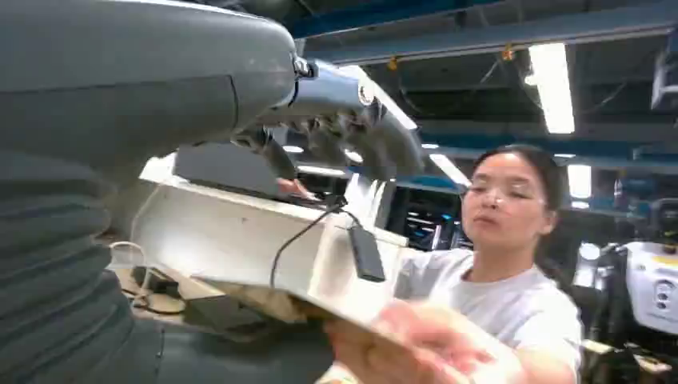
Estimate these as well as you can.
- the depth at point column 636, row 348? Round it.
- 1.4 m.
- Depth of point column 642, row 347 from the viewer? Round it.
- 1.4 m.
